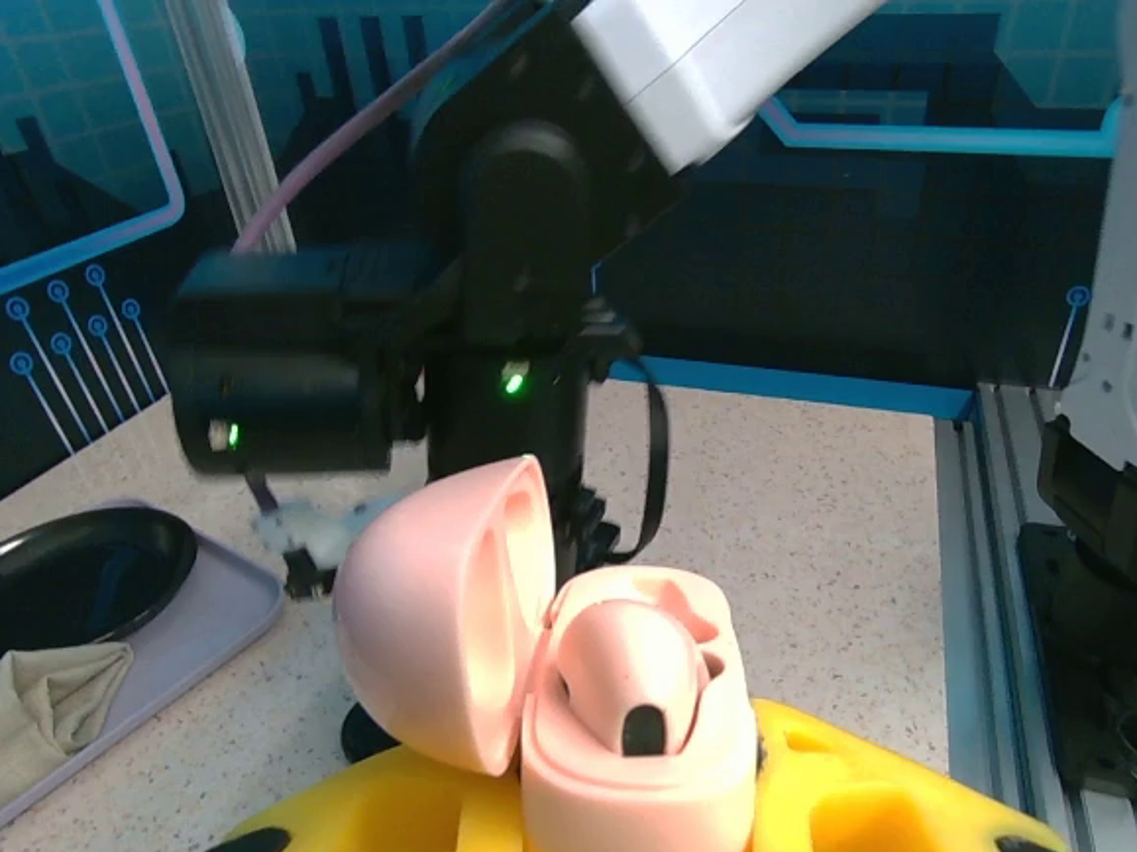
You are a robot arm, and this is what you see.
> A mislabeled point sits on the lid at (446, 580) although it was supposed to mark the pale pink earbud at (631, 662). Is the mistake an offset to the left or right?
left
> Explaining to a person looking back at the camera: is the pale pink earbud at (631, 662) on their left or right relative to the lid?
left
